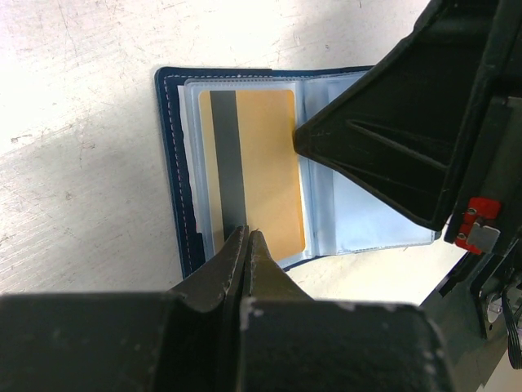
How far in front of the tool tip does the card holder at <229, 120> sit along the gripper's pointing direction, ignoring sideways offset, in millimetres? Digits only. 38
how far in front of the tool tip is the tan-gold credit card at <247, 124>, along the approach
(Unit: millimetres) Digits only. 40
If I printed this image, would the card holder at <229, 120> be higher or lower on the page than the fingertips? higher
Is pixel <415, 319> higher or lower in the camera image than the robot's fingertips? lower
